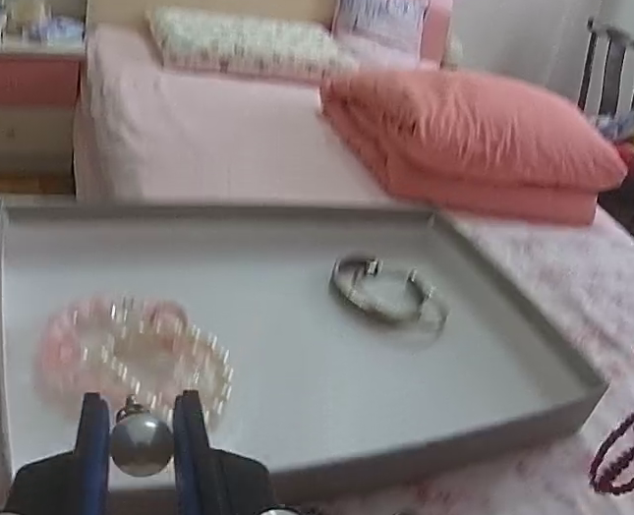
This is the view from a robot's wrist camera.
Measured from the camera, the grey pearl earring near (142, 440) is 0.11 metres away.
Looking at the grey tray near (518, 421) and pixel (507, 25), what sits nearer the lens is the grey tray near (518, 421).
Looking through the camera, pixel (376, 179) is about 1.40 metres away.
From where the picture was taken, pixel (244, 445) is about 0.27 metres away.
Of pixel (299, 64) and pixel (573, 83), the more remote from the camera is pixel (573, 83).
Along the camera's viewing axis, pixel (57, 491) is 0.08 metres out.
